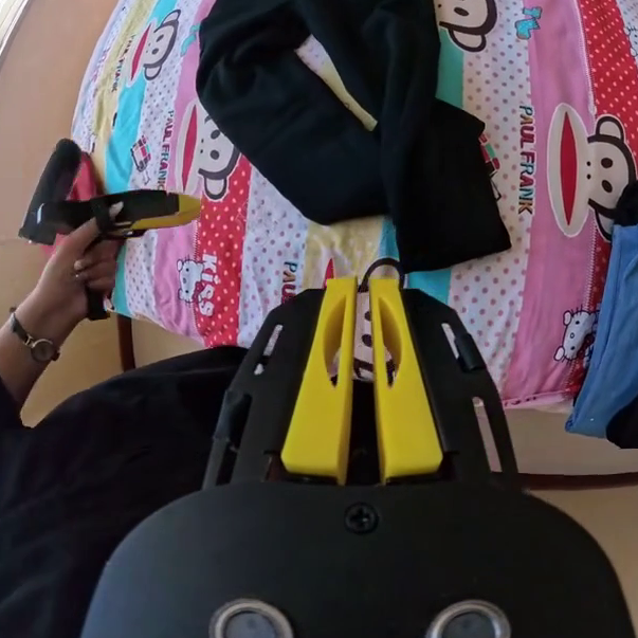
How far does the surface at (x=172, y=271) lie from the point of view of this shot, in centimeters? 59.0 cm
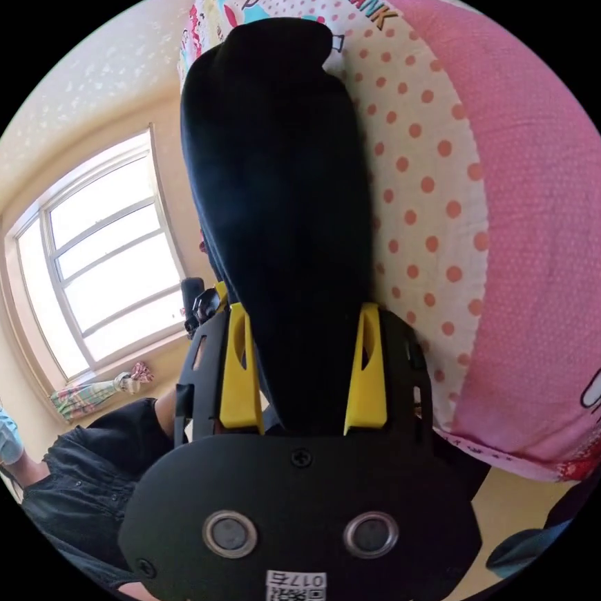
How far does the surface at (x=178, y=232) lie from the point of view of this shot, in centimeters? 139.6 cm
